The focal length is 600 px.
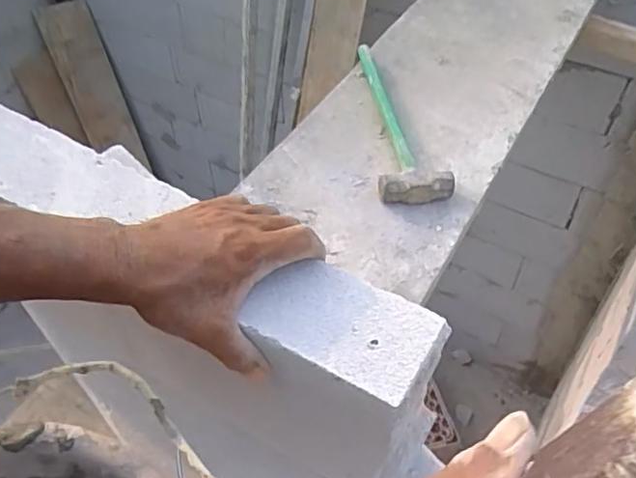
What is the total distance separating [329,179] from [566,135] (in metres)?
1.303

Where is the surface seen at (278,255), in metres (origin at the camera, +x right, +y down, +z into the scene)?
(-0.025, 0.011, 0.386)

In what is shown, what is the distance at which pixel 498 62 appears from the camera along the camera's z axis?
107.0cm

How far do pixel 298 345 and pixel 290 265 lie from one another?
6.0 cm

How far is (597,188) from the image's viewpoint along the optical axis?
78.11 inches

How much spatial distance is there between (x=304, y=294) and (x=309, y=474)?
0.213 m

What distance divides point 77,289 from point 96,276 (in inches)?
0.56

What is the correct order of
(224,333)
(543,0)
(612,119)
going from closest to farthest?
1. (224,333)
2. (543,0)
3. (612,119)

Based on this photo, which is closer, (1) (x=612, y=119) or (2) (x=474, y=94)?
(2) (x=474, y=94)

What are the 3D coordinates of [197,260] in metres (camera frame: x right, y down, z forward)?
(-0.073, 0.013, 0.363)

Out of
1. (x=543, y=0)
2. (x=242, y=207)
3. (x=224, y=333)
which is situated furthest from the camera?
(x=543, y=0)

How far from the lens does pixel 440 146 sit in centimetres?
92.4

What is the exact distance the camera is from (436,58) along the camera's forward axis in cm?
105.0

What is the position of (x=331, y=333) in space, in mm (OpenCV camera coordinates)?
(9, 60, 381)

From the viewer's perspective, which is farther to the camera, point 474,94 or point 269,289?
point 474,94

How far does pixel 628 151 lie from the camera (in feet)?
6.028

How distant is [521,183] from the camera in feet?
6.920

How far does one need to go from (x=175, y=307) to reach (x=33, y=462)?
0.161m

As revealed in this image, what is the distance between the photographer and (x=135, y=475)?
1.258 ft

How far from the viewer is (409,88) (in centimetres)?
99.7

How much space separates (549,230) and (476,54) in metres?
1.282

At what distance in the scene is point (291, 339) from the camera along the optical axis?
0.378 metres

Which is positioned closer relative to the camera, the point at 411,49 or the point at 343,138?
the point at 343,138
